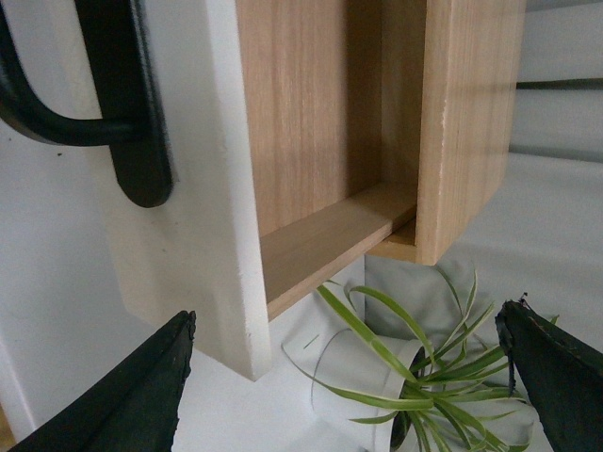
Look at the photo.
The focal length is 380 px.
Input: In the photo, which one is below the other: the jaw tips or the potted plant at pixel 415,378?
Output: the potted plant at pixel 415,378
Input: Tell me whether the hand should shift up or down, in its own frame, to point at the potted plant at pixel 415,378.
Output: down
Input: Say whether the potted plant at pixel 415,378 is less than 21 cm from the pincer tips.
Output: nope
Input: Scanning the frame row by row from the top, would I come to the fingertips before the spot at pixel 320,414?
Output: yep
